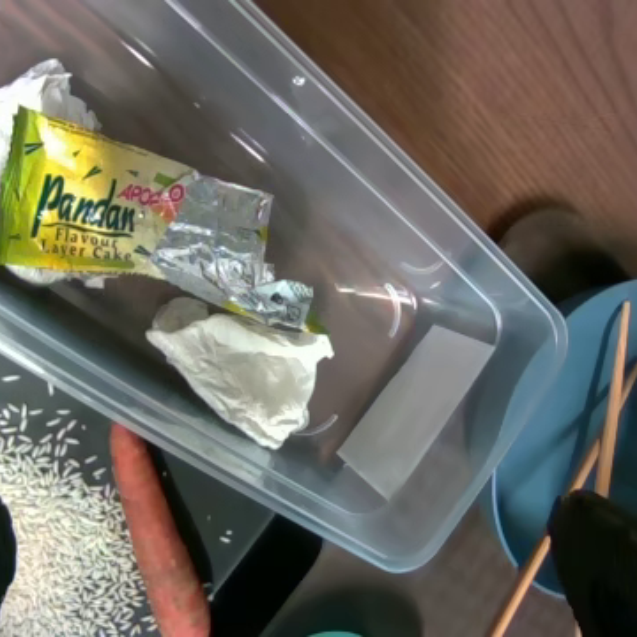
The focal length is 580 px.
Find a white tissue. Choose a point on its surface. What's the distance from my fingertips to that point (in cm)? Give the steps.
Where the fingertips would meet: pixel (272, 523), depth ~ 9.5 cm
White tissue: pixel (245, 361), depth ~ 26.2 cm
Ahead = object depth - fingertip depth = 26.2 - 9.5 = 16.7 cm
Right of the fingertips ~ -1.4 cm
Down from the fingertips ~ -1.5 cm
Total distance = sqrt(ahead**2 + right**2 + down**2) = sqrt(16.7**2 + (-1.4)**2 + (-1.5)**2) = 16.8 cm
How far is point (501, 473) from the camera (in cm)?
37.3
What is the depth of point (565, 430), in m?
0.385
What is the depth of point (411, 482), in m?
0.270
